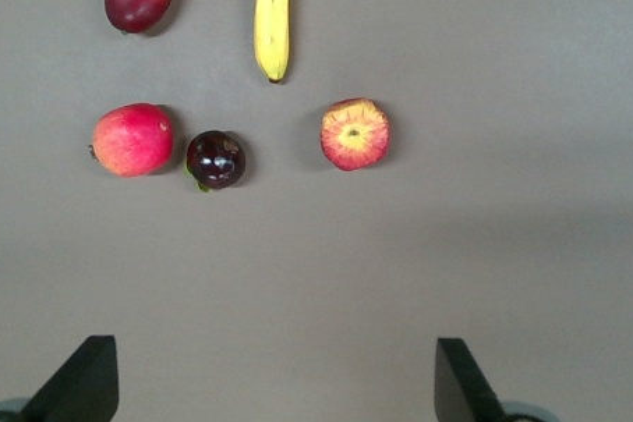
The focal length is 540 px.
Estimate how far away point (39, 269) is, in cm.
62.1
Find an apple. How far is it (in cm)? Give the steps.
Pixel: (353, 124)
Edges: (354, 98), (354, 169)
Apparent span = 169 − 98 = 71 px
True span ≈ 6.8 cm
Depth = focal length × true span / apparent span = 540 × 6.8 / 71 = 51.7 cm
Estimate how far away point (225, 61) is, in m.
0.578
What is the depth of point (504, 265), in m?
0.575
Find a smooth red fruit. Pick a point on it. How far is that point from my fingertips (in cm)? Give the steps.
Where the fingertips would meet: pixel (275, 366), depth ≈ 16.4 cm
Smooth red fruit: pixel (133, 135), depth ≈ 53.2 cm
Forward = object depth − fingertip depth = 53.2 − 16.4 = 36.8 cm
Right of the fingertips ≈ -16.4 cm
Down from the fingertips ≈ -8.8 cm
Distance = √(forward² + right² + down²) = √(36.8² + (-16.4)² + (-8.8)²) = 41.2 cm
